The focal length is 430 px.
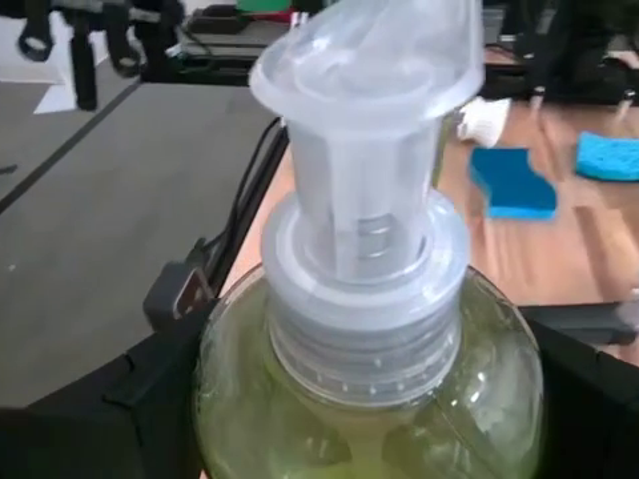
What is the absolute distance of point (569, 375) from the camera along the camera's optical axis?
2.68 inches

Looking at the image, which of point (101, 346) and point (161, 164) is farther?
point (161, 164)

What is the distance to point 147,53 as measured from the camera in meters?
0.681

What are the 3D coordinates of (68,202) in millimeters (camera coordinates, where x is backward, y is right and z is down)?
(-1971, -1163, -170)

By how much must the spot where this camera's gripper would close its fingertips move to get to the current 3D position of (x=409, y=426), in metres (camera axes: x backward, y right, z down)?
(0.035, 0.007, 0.013)

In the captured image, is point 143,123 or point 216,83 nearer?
point 216,83

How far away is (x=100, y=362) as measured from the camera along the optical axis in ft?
4.403

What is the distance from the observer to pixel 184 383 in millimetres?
76

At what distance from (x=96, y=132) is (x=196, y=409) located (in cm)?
277.0

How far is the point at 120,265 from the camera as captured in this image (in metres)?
1.656

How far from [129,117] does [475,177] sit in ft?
8.361

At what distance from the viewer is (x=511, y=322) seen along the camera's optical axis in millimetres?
88

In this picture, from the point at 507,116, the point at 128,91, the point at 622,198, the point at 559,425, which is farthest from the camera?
the point at 128,91

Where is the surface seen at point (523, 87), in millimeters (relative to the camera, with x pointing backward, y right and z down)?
(-603, 284, -212)

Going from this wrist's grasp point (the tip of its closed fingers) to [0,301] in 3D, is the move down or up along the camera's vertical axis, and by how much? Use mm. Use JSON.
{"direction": "down", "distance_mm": 208}

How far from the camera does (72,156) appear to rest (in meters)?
2.270

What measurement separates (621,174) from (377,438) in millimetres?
511

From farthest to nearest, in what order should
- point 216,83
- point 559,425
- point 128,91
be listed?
point 128,91
point 216,83
point 559,425

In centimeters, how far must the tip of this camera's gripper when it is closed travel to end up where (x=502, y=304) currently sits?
3.5

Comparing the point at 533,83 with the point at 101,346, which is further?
the point at 101,346

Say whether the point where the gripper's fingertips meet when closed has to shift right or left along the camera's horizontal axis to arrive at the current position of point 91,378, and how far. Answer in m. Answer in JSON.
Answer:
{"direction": "left", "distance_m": 0.044}

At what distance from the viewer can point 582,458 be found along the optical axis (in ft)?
0.218

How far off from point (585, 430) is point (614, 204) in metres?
0.471

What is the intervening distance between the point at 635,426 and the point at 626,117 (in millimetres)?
656

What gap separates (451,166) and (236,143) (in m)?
1.921

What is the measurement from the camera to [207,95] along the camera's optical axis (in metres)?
2.737

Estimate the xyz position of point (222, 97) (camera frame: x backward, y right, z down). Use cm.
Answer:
(-269.1, -60.4, -88.6)
